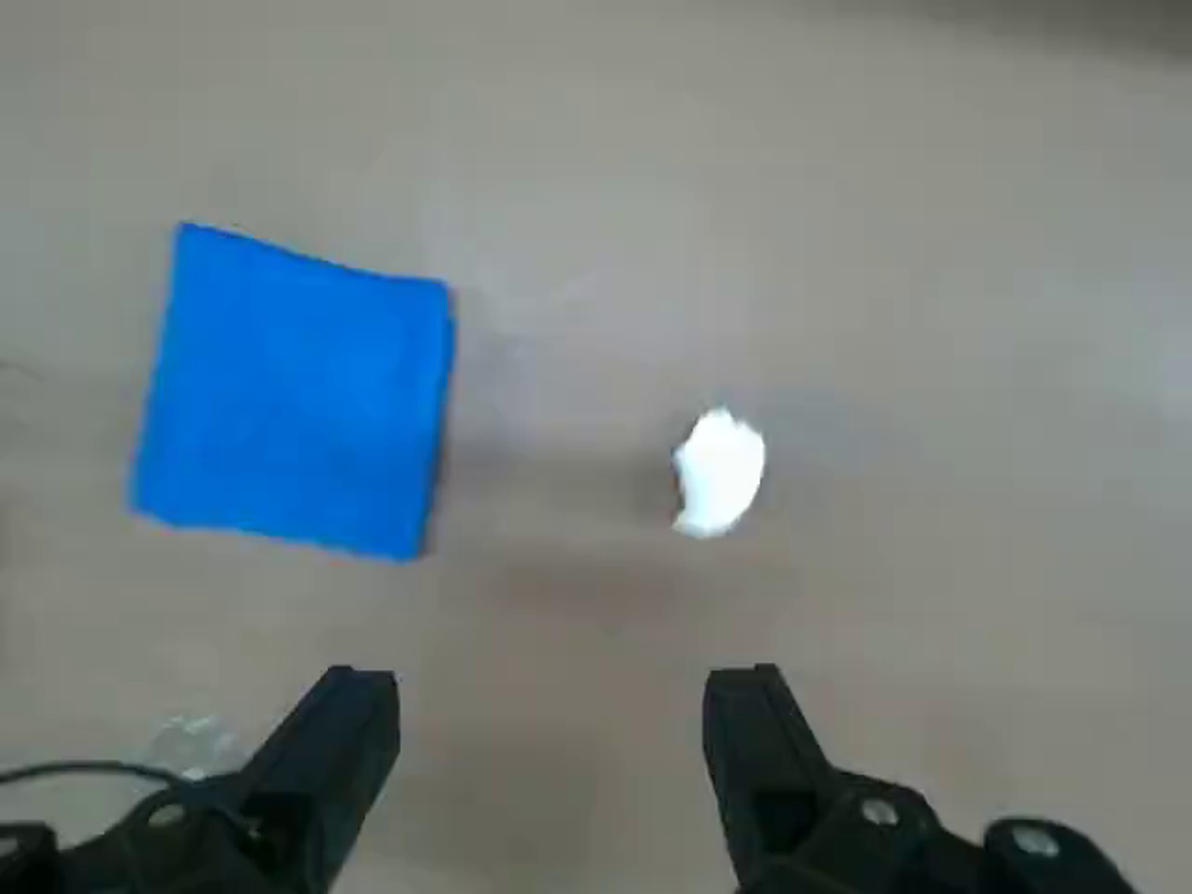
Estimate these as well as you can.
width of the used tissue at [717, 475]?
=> The real-world width of the used tissue at [717, 475] is close to 6 cm.
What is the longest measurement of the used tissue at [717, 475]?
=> In the real world, the longest dimension of the used tissue at [717, 475] is about 9 cm.
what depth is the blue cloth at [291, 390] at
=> The blue cloth at [291, 390] has a depth from the camera of 46 cm.
